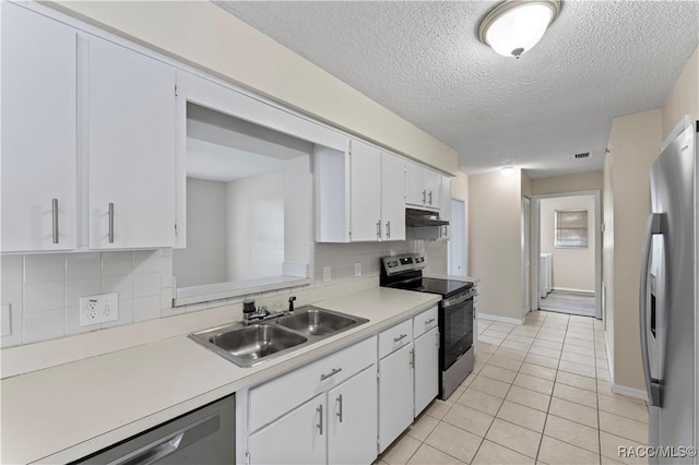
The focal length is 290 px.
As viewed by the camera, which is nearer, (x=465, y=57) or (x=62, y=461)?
(x=62, y=461)

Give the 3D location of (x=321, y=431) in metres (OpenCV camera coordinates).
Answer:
(-0.14, 0.98, 1.44)

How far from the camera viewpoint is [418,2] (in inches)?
54.5

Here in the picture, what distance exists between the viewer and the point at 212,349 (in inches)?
53.0

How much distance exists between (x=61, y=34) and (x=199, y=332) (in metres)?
1.33

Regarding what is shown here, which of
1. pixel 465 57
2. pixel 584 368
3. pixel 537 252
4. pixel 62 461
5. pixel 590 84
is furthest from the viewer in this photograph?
pixel 537 252

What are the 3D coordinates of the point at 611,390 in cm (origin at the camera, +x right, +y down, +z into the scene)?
(243, 147, 273)

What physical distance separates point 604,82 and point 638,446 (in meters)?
2.55

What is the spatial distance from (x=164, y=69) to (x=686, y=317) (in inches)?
86.8

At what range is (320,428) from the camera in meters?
1.44

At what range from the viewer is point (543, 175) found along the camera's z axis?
206 inches

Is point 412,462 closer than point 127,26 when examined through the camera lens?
No

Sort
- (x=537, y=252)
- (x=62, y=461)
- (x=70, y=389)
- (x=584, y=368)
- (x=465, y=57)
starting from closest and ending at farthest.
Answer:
(x=62, y=461)
(x=70, y=389)
(x=465, y=57)
(x=584, y=368)
(x=537, y=252)

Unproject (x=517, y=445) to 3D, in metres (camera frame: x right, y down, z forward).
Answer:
(1.16, 1.48, 2.03)

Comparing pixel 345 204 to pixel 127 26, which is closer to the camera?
pixel 127 26

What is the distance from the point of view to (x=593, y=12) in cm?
143

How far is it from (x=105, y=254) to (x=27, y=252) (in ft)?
1.30

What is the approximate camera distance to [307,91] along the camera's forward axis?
1.83m

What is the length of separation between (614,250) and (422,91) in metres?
2.34

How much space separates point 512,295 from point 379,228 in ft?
11.1

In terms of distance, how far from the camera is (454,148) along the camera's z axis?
3.74 m

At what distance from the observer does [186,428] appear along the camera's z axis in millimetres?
966

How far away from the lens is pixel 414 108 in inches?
101
